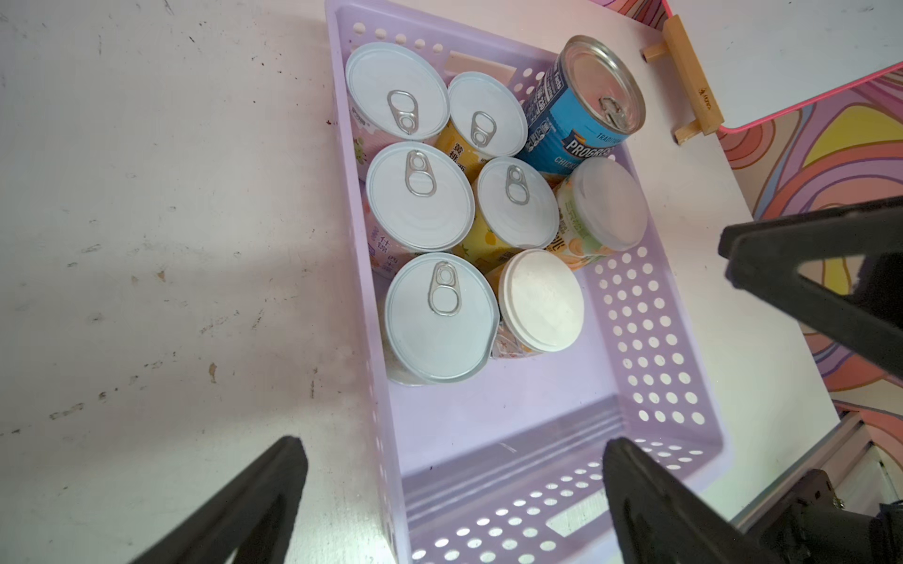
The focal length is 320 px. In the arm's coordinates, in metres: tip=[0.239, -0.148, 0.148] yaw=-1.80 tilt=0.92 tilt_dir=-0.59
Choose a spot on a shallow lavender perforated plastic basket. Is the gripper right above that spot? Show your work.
Shallow lavender perforated plastic basket: pixel (655, 341)
Where the gripper would land: (368, 429)
Gap right in the image ≈ 0.233 m
Gap up in the image ≈ 0.063 m
Image right, in the arm's axes = (cos(yaw), sin(yaw)) = (cos(-1.80), sin(-1.80)) = (-0.227, -0.974)
Image up, in the arm's axes = (-sin(yaw), cos(yaw)) = (0.974, -0.227)
Move = gap right * image right + gap up * image up = 0.233 * (-0.227, -0.974) + 0.063 * (0.974, -0.227) = (0.008, -0.241) m
Target = tip + move = (0.239, -0.148) + (0.008, -0.241) = (0.247, -0.389) m
Length of the move = sqrt(0.008^2 + (-0.241)^2) = 0.241 m
Lined up (within 0.02 m)? 0.241 >= 0.02, so no
